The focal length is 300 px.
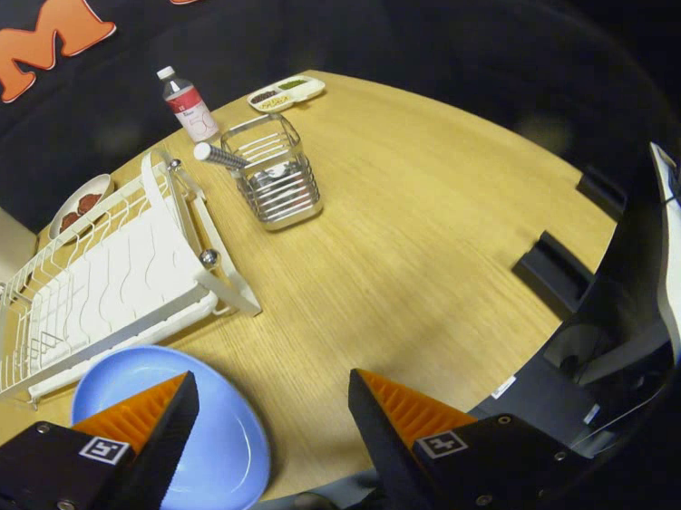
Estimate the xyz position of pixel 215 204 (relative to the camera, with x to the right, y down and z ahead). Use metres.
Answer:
(-0.154, -0.075, 0.343)

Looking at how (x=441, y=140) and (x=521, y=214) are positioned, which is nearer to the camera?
(x=521, y=214)

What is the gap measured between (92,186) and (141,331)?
52.7 centimetres

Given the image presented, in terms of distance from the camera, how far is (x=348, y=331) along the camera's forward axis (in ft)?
0.698

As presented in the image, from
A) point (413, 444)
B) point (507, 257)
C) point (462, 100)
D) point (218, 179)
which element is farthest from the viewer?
point (462, 100)

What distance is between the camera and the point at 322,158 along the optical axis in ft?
1.187

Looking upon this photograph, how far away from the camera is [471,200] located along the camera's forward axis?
10.79 inches

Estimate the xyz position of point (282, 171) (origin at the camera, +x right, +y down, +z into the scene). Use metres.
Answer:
(-0.047, -0.082, 0.240)

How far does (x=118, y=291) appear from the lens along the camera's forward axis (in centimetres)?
27.5

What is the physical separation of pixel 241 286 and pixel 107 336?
12.6 cm

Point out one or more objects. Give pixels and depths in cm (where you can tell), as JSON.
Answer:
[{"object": "bowl", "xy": [81, 203], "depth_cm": 42.7}, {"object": "wire basket", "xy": [278, 174]}, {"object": "spoon", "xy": [222, 157], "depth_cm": 18.4}, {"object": "wooden table", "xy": [405, 264], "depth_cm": 24.2}, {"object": "light blue plate", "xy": [215, 446], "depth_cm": 15.6}, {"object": "bottle", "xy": [188, 106], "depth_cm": 38.9}]

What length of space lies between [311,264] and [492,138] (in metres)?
0.319

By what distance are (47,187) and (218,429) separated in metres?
0.837

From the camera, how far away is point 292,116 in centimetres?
47.3

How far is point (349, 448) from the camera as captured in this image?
6.09 inches

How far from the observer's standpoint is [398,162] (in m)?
0.331

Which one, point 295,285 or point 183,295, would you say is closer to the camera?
point 183,295

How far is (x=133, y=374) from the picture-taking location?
7.56 inches
